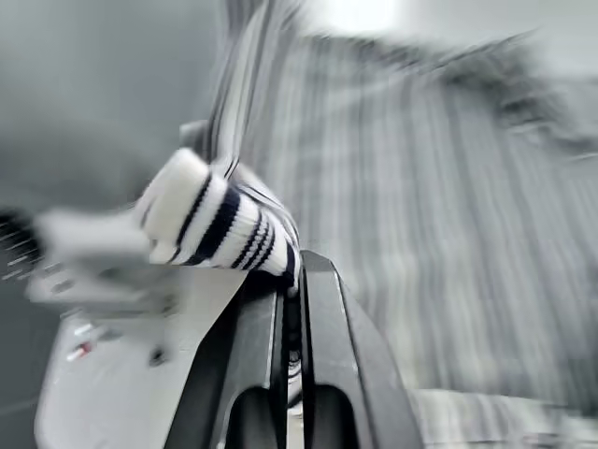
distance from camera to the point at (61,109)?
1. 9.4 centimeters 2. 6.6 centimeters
1. 9.4 centimeters
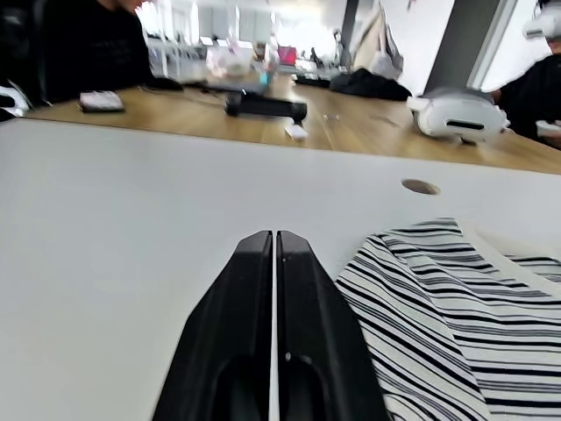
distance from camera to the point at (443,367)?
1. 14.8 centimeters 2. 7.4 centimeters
1. 14.8 centimeters
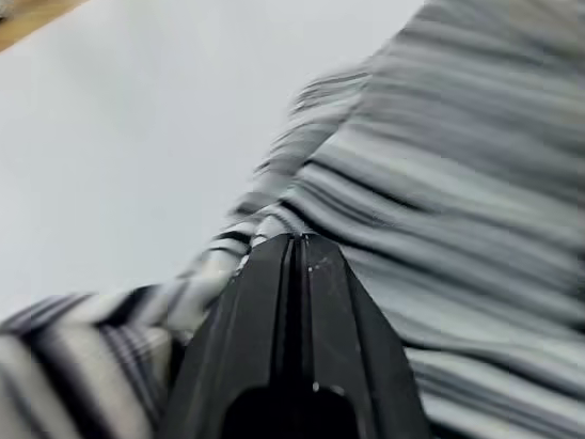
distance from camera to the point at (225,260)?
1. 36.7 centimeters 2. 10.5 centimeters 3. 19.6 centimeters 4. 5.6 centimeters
2. 10.5 centimeters
